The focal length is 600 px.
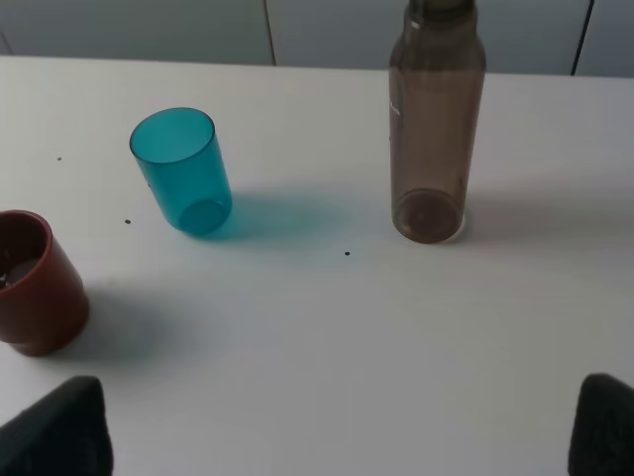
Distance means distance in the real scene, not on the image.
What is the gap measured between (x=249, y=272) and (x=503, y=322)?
21.2 cm

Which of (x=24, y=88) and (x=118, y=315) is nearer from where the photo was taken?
(x=118, y=315)

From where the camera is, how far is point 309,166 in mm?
596

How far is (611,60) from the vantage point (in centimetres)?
76.2

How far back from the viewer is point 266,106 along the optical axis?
0.655 meters

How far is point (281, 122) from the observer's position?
638 mm

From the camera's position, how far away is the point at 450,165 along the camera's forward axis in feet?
1.530

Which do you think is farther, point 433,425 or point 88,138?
point 88,138

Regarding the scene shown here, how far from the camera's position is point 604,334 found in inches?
18.13

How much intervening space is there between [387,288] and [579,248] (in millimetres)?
167

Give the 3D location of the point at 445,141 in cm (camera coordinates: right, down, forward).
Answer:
(9.3, -7.2, 44.5)

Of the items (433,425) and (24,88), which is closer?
(433,425)

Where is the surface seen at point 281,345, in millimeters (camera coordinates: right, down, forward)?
(-29, 83, 472)

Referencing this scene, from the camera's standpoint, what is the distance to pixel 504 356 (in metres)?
0.454

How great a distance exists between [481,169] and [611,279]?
0.156 m

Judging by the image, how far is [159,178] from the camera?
0.491 m

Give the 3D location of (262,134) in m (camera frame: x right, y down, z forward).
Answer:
(-0.059, -0.109, 0.628)

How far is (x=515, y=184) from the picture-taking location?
566mm

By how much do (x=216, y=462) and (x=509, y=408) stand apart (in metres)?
0.208

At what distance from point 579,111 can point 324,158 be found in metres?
0.268

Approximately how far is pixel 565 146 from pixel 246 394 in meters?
0.387
